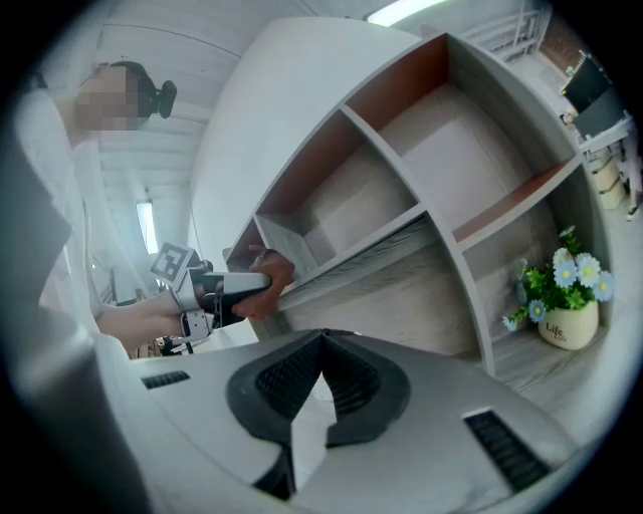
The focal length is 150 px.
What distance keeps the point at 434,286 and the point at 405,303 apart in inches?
3.02

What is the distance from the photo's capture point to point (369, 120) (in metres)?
0.243

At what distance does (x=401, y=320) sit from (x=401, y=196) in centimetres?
28.7

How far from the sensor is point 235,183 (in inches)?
26.91

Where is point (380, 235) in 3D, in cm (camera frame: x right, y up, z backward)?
(8.1, 2.6, -20.0)

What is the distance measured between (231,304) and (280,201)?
0.276 meters

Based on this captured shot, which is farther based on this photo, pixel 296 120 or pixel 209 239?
pixel 209 239

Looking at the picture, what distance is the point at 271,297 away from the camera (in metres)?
0.237

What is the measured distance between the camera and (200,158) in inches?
43.37

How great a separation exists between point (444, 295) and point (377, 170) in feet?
1.012

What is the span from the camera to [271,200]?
35.7 centimetres

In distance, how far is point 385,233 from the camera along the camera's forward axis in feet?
0.641

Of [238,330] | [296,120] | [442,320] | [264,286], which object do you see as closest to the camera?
[264,286]

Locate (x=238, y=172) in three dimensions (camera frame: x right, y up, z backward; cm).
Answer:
(-41.9, 41.3, -65.3)

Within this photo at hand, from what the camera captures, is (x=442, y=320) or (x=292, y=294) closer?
(x=442, y=320)

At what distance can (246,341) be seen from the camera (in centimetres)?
100.1

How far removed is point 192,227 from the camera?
1516mm

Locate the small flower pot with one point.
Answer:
(565, 323)
